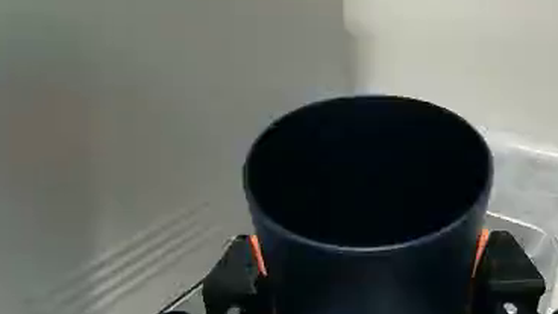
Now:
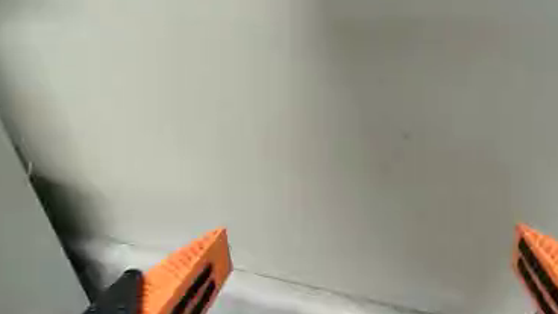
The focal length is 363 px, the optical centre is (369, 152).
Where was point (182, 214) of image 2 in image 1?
[471, 54]
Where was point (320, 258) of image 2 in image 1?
out of view
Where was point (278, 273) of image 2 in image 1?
out of view
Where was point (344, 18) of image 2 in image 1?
out of view
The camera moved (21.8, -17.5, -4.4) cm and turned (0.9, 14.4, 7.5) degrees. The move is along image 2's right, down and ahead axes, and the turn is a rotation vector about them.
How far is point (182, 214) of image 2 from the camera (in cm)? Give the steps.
Same point in image 1: (471, 54)
Lens distortion: small
Without the rotation = (471, 54) rotated by (-0.9, -14.4, -7.5) degrees = (365, 57)
Disparity in x = 365 - 182 = 183 px
Pixels from centre = 365 - 369 = -4 px
Depth = (focal length × move right - pixels from centre × move ahead) / disparity = (363 × 21.8 - (-4) × (-4.4)) / 183 = (7913.4 - 17.6) / 183 = 7895.8 / 183 = 43.1 cm
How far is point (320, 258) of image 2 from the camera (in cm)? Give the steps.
Same point in image 1: out of view, so can't triangulate
Depth by eye ≈ 39.8 cm
